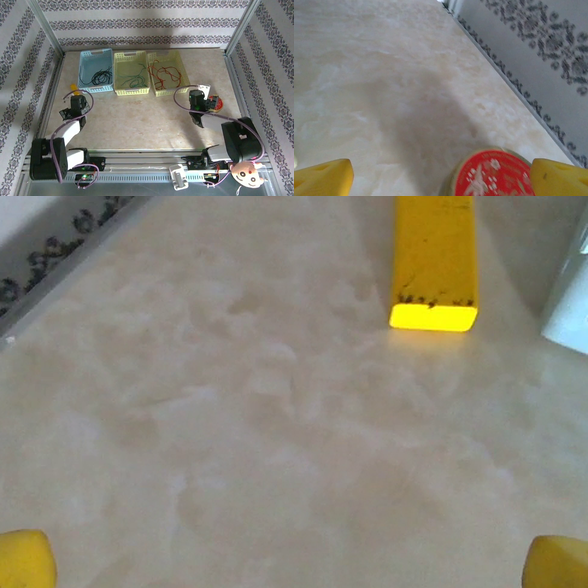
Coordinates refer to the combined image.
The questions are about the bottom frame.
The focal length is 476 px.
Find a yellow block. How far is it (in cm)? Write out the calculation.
Pixel: (434, 234)
Edges: (394, 233), (475, 236)
Size in pixels = √((475 - 394)² + (236 - 233)²) = 81 px
Actual size ≈ 3.0 cm
Depth = focal length · actual size / size in pixels = 476 · 3.0 / 81 = 17.6 cm
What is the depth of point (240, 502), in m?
0.158
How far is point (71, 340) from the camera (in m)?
0.195
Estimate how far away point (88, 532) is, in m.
0.158
